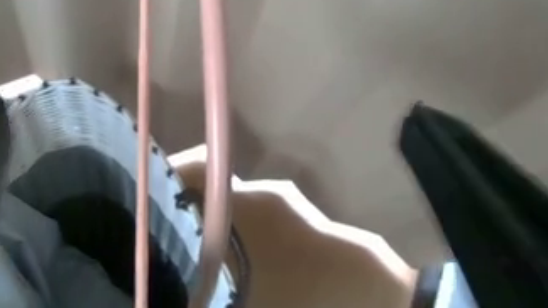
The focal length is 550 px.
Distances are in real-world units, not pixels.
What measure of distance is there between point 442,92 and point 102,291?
612 millimetres

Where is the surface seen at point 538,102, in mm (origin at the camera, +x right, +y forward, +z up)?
(243, 570, 49)

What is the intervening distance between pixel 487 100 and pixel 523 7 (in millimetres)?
148

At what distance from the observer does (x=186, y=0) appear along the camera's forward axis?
58.1 centimetres

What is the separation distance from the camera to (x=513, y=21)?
1.557ft

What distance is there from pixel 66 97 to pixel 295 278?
0.62m

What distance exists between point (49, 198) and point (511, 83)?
623 mm

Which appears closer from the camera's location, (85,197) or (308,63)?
(308,63)

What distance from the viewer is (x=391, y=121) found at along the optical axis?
2.249 ft

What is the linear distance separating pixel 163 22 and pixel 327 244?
65.1cm

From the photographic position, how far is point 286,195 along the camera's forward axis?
44.25 inches

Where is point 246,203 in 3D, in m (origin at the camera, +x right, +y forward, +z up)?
(-0.059, 1.101, -0.099)

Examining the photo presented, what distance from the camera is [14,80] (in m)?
1.01

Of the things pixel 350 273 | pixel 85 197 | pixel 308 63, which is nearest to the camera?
pixel 308 63

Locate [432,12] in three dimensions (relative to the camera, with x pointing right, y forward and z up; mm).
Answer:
(127, 486, 117)

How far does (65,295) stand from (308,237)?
0.49 metres

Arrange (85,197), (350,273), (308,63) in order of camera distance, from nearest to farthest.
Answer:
1. (308,63)
2. (85,197)
3. (350,273)

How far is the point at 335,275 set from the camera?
1.12 meters

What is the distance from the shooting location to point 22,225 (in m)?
0.63

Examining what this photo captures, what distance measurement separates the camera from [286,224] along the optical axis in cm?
111.6

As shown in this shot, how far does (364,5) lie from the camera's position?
49.6cm

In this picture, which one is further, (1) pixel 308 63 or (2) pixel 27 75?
(2) pixel 27 75
